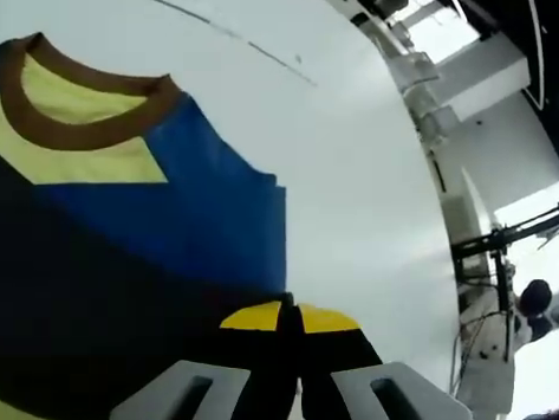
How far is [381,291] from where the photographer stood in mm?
244

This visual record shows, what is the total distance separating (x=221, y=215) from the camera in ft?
0.50

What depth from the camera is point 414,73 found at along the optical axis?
68.08 inches

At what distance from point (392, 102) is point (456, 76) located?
3.75 m

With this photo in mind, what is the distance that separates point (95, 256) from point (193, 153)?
0.09m

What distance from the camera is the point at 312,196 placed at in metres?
0.22

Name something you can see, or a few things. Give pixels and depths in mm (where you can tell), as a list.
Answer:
- collar (78,115)
- garment (78,240): 93 mm
- white counter (290,73): 269 mm

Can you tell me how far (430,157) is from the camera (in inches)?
155.64

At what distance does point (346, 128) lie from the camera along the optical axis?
31.3cm

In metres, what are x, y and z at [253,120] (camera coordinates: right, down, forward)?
(-0.023, -0.076, 0.203)

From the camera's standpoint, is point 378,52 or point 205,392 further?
point 378,52

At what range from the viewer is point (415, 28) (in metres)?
4.15

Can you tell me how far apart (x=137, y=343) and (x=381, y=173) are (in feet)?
1.13

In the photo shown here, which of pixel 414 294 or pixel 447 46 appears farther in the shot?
pixel 447 46

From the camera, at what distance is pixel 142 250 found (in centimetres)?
11.4

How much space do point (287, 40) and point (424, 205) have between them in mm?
394

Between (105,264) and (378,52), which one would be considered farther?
(378,52)

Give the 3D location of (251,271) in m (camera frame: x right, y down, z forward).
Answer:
(-0.018, 0.038, 0.152)
